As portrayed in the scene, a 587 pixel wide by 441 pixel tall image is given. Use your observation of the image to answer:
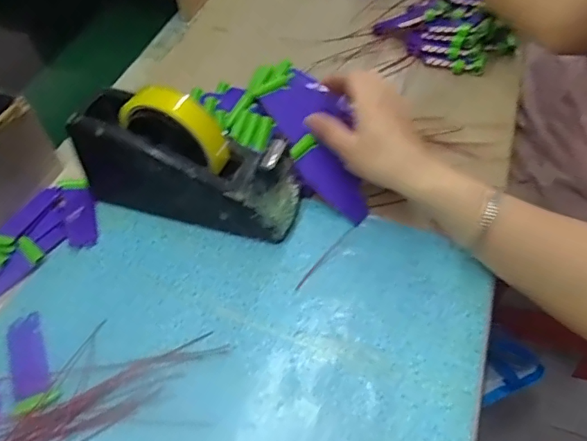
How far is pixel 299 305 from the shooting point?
399 millimetres

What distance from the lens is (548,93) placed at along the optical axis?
665 millimetres

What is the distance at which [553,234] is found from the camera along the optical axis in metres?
0.37

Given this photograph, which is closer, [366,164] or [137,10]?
[366,164]

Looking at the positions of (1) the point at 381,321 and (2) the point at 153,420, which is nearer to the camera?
(2) the point at 153,420

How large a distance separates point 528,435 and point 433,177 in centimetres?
94.0

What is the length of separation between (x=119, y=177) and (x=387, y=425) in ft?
0.97

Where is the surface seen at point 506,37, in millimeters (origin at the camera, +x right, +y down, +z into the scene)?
(248, -212, 572)

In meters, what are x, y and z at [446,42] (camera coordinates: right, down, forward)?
(0.178, -0.207, 0.572)

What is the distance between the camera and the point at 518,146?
69.2 cm

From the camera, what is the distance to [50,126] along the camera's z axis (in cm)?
89.2

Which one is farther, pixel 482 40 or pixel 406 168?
pixel 482 40

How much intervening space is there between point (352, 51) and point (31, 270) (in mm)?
422

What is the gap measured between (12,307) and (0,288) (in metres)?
0.02

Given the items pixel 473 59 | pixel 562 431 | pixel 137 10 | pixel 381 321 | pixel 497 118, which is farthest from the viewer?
pixel 562 431

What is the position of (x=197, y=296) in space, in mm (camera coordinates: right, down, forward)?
(-79, 62, 404)

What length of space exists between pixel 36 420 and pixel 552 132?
26.60 inches

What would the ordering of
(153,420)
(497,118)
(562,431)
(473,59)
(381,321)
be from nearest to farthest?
(153,420)
(381,321)
(497,118)
(473,59)
(562,431)

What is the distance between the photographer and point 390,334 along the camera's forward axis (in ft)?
1.25

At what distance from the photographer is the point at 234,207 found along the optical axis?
409 millimetres

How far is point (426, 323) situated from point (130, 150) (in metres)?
0.27

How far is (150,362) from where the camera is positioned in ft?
1.21

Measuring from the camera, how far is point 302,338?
0.38m
